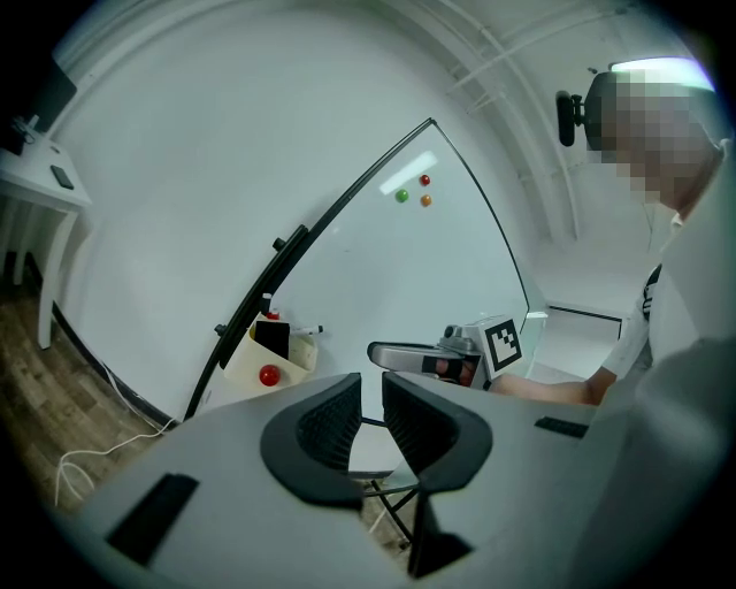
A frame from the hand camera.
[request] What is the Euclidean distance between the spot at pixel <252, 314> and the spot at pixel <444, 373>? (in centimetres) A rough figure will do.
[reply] ~32 cm
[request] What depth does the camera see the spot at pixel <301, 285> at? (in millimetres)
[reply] Roughly 327 mm.
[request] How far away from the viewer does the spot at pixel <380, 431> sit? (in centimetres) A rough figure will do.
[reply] Roughly 50 cm from the viewpoint.
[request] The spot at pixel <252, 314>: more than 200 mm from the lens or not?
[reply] yes
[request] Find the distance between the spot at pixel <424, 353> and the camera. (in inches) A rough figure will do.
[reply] 7 in or so.
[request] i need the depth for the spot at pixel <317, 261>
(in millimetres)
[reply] It's roughly 335 mm from the lens.
